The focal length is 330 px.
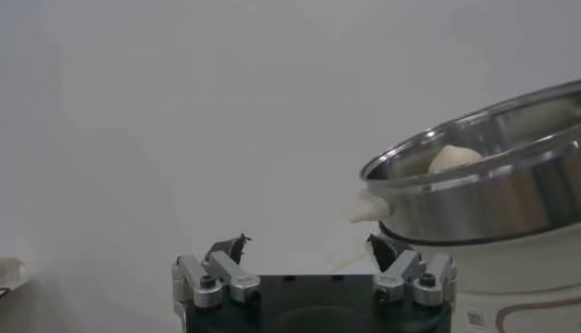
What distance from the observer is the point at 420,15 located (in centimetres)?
67.3

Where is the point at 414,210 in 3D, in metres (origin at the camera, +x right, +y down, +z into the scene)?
(0.121, 0.043, 0.322)

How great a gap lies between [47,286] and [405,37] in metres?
0.862

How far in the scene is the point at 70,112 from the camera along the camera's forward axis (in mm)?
607

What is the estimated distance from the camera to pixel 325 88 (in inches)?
26.11

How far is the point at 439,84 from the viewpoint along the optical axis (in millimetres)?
690

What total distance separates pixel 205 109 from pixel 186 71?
0.259ft

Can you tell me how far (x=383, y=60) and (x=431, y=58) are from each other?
0.344 feet

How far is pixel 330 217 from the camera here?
691 millimetres

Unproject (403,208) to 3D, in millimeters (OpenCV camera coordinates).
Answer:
(114, 42, 336)

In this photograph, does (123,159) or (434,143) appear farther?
(123,159)

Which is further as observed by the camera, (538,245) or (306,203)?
(306,203)

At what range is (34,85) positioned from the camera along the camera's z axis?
0.594 m

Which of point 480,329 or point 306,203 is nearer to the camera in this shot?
point 480,329

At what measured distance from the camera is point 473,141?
1.622 ft

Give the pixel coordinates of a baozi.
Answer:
(453, 158)

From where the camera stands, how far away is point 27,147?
605 millimetres

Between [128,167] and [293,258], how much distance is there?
373 millimetres
